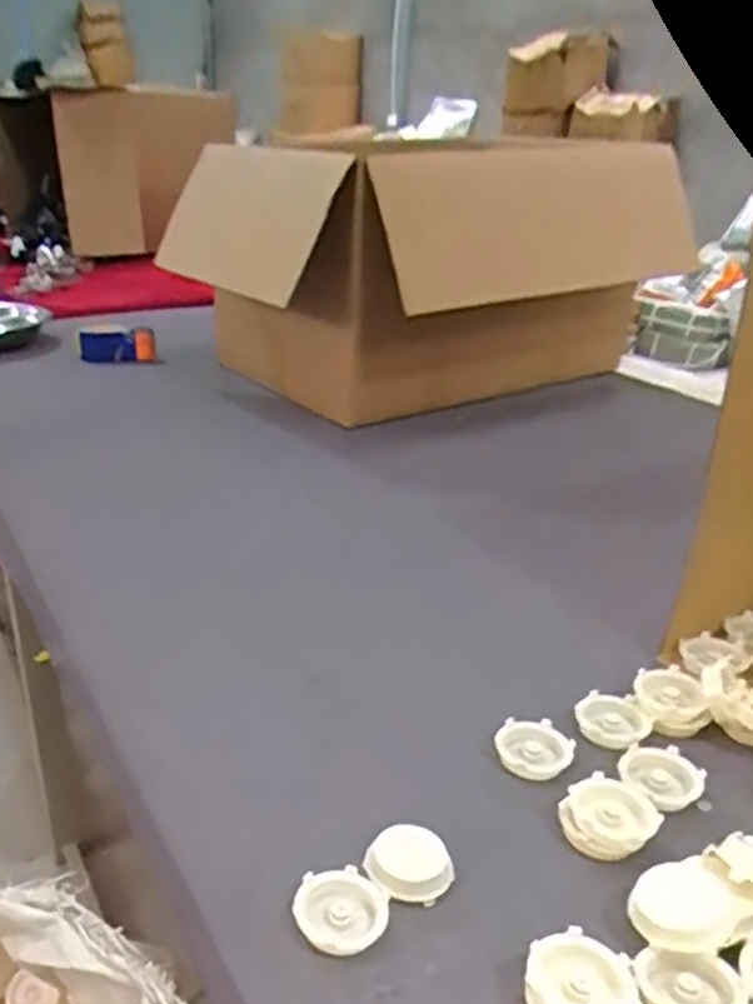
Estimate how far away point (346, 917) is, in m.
0.525
